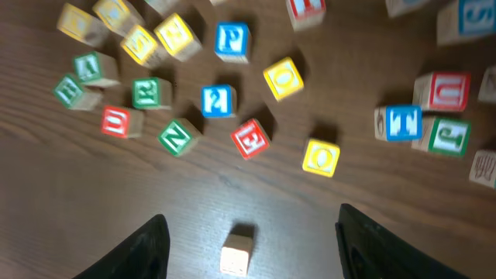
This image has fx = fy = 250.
Q1. To be placed on the cube at (322, 152), does the block at (284, 81) have to go down or up in the frame?
A1. down

Q2. Is the block at (284, 81) small enough across to fit between gripper fingers set to 2 inches? Write 1 for yes and 0 for no.
A2. 1

Q3. Does the cube at (322, 152) have a width below 2.9 inches? Write 1 for yes and 0 for no.
A3. 1

